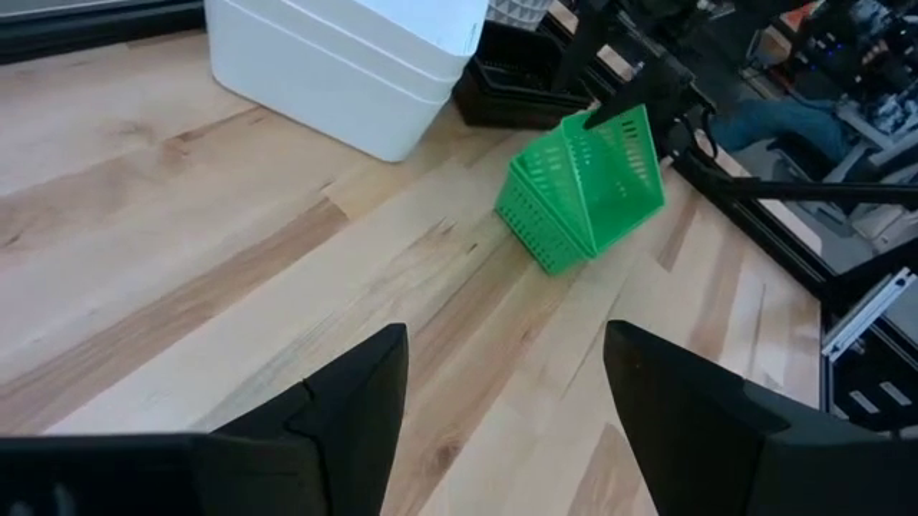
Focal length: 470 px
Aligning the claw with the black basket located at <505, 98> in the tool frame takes 31 mm to the right and 52 mm up.
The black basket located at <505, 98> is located 414 mm from the end effector's fingertips.
